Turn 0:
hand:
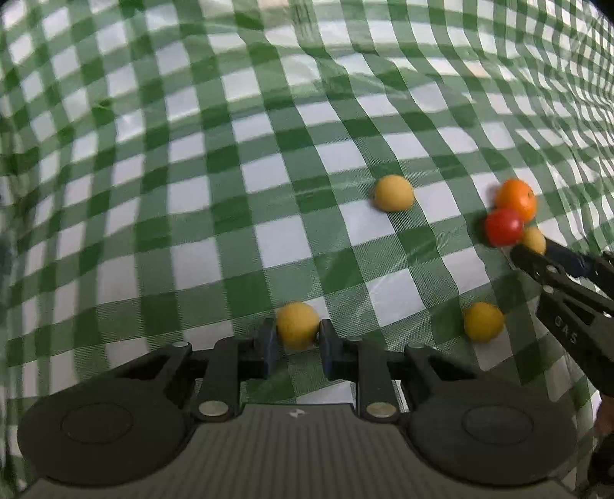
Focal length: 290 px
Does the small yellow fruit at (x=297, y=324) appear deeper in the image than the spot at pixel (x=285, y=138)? No.
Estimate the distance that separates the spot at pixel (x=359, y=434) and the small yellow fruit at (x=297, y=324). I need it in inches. Around 3.4 inches.
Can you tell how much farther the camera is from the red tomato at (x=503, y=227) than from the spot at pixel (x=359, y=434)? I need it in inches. Around 4.7 inches.
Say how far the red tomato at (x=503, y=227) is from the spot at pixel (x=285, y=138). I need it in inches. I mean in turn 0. Around 7.4 inches.
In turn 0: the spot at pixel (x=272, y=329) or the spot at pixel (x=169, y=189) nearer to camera The spot at pixel (x=272, y=329).
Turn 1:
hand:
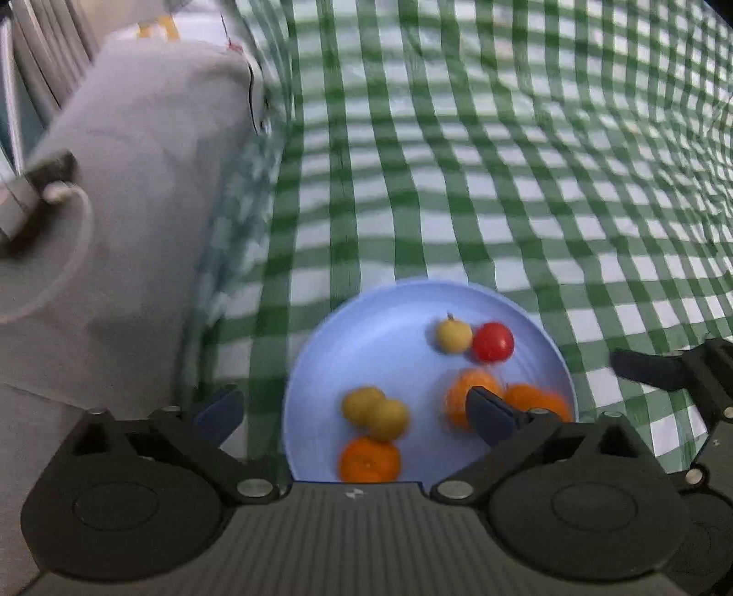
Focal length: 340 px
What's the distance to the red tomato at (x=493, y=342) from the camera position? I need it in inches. Around 8.8 inches.
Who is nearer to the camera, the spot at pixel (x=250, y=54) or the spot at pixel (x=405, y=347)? The spot at pixel (x=405, y=347).
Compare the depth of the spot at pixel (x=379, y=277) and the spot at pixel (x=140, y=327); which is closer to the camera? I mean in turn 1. The spot at pixel (x=140, y=327).
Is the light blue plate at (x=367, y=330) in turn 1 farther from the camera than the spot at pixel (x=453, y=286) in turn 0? Yes.
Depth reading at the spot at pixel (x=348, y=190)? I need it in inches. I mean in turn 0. Around 8.0 inches.
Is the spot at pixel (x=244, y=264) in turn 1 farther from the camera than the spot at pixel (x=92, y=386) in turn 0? Yes.
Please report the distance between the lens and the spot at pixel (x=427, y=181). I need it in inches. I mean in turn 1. Around 12.9 inches.
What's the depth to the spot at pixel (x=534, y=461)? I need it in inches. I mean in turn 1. Around 2.7 inches.
